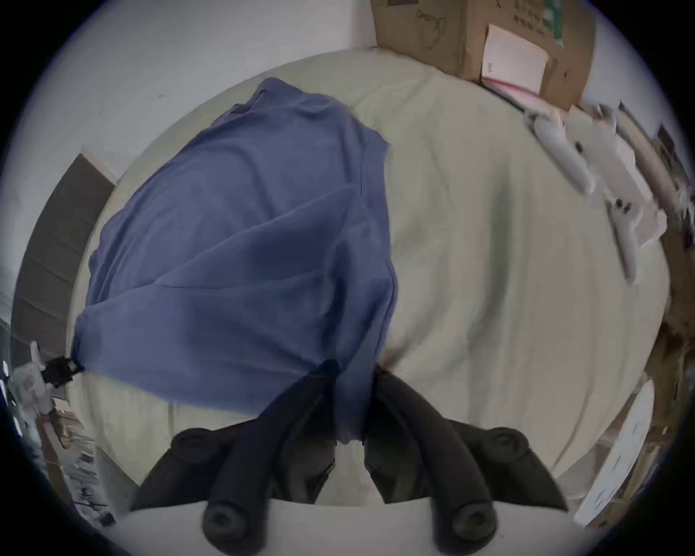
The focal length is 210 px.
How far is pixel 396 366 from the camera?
0.110 m

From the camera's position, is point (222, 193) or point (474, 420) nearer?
point (474, 420)

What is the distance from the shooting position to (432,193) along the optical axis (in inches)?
5.68

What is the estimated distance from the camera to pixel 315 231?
0.151m

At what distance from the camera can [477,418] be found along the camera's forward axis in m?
0.090

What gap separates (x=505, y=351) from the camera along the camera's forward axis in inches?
3.94

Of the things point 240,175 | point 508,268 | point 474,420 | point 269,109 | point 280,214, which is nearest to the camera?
point 474,420

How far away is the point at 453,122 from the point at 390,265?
20.8 centimetres

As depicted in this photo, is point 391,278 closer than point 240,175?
Yes

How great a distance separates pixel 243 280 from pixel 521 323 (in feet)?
0.677

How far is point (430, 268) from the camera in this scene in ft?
0.412

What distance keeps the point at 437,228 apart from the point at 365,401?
118mm

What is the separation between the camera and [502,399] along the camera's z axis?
0.090 meters

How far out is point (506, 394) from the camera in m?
0.091

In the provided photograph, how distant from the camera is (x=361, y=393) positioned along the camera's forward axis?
86mm

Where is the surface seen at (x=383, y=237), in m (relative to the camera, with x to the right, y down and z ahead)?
(0.025, -0.029, 0.144)

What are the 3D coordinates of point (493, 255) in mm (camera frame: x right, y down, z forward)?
(103, -17, 122)

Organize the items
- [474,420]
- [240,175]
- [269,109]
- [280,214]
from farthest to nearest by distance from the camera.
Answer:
1. [269,109]
2. [240,175]
3. [280,214]
4. [474,420]

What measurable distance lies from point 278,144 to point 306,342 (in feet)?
0.675

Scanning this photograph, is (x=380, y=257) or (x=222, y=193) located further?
(x=222, y=193)

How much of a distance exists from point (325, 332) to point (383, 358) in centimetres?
4.1

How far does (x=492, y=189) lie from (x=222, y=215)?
9.79 inches

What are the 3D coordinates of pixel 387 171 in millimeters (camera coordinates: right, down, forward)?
(35, -93, 162)
